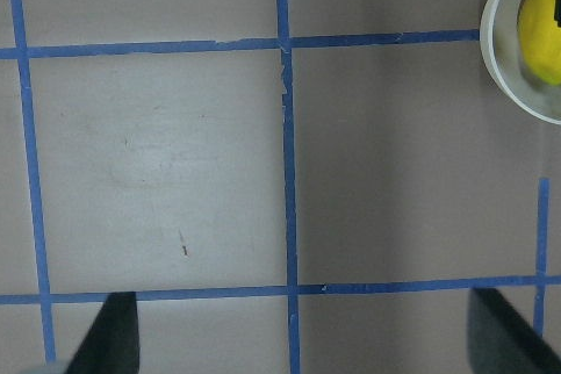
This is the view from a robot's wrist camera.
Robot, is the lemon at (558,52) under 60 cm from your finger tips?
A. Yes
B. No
A
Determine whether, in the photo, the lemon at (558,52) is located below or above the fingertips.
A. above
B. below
A
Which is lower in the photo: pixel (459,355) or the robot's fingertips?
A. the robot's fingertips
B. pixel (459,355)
B
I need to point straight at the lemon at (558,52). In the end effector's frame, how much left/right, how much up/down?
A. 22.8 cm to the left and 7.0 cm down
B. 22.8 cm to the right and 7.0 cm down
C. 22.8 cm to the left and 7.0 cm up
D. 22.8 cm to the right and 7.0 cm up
D
